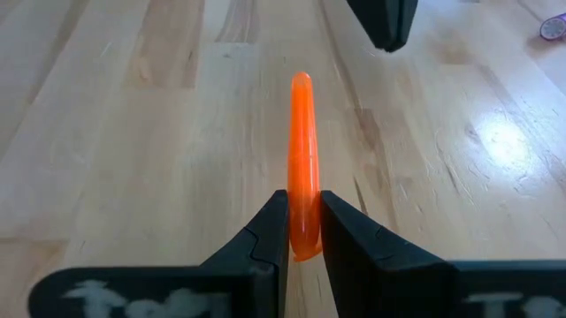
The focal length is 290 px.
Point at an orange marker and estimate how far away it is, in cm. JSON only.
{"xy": [303, 184], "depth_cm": 11.2}
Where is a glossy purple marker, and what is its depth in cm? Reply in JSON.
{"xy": [553, 29], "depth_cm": 24.7}
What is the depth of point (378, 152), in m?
0.16
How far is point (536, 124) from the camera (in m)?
0.19
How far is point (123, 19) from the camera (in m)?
0.21
